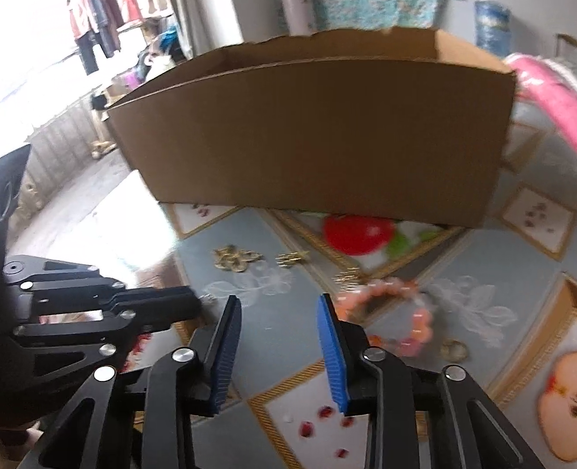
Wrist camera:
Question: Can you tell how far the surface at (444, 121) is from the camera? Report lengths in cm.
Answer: Somewhere near 11.5 cm.

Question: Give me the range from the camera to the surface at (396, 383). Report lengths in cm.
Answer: It's 6.2 cm away.

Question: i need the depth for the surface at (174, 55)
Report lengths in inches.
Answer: Roughly 60.2 in from the viewpoint.

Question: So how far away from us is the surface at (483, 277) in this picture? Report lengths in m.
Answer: Maybe 0.135 m.

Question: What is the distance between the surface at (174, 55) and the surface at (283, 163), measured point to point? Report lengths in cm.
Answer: I'd say 201.5 cm.

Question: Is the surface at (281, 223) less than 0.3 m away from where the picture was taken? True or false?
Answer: True

